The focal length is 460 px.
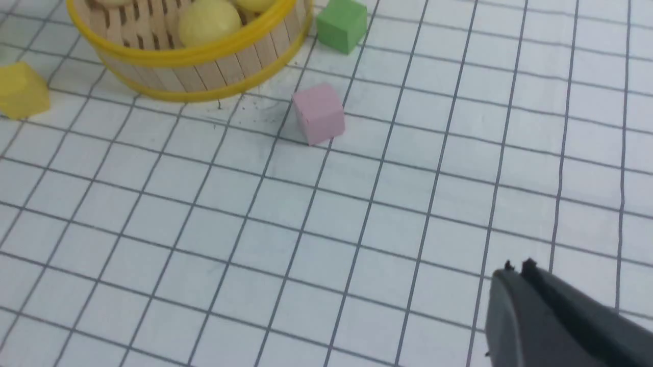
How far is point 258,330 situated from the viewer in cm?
34.9

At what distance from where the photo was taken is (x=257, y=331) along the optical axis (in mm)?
349

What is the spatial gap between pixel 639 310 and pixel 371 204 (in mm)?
211

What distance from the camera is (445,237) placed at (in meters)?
0.371

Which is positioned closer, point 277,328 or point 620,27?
point 277,328

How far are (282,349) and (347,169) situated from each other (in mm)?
157

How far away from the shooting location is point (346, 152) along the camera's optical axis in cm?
41.1

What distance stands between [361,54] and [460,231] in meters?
0.202

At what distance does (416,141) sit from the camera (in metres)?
0.411

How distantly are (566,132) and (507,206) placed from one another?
0.091m

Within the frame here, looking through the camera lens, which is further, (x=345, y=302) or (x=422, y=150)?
(x=422, y=150)

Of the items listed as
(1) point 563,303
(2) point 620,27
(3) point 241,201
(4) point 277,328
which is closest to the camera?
(1) point 563,303

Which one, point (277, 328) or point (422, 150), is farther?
point (422, 150)

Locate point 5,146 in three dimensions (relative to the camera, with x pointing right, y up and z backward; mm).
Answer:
(-311, 43, -436)

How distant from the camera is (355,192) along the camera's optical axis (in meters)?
0.393

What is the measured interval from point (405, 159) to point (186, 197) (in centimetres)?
19.2

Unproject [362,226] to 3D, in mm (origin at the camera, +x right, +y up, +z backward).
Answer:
(22, -28, -380)

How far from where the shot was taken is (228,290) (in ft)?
1.193

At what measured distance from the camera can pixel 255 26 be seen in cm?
39.0

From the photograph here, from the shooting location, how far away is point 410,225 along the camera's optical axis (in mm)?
378

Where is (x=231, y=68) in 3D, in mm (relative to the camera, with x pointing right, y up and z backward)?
(-93, 110, -412)

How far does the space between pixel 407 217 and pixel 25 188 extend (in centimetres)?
33.8

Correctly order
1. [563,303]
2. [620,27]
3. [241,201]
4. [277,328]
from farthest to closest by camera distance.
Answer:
[620,27]
[241,201]
[277,328]
[563,303]
